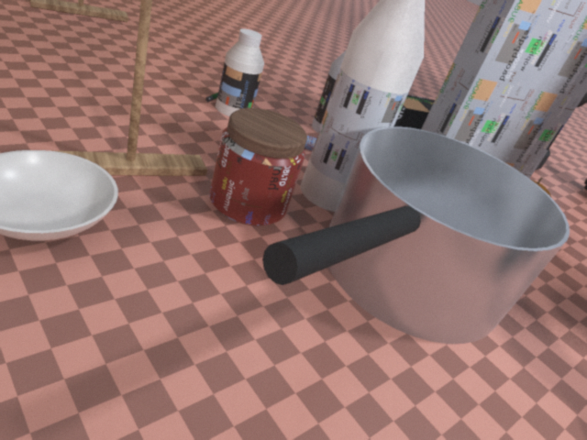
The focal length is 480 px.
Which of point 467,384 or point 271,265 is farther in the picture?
point 467,384

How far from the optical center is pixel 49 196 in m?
0.430

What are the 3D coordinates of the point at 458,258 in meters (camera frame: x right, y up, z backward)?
(0.128, -0.030, -0.368)

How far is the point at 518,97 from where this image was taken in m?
0.626

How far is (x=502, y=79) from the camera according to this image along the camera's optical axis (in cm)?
59.8

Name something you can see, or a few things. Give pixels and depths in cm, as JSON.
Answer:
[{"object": "bottle", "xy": [240, 73], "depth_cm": 64.6}, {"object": "jar", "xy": [257, 166], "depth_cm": 44.0}, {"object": "bowl", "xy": [51, 194], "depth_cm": 43.3}, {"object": "pot", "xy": [436, 258], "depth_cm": 37.4}]

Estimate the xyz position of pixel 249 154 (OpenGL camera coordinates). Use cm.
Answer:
(-4.1, 6.1, -43.9)

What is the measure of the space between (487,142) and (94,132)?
51.1cm

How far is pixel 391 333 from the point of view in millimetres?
417

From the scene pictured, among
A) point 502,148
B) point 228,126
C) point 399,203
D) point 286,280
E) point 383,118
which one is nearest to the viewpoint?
point 286,280

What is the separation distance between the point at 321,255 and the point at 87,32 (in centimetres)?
72.9

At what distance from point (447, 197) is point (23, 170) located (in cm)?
44.0

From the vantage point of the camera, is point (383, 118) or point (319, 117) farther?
point (319, 117)

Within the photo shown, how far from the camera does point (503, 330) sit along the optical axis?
463mm

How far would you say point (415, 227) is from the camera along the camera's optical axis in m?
0.361

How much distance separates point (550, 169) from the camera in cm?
89.0

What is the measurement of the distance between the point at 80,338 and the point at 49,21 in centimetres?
66.4

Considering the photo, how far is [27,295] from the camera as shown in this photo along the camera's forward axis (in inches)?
13.51
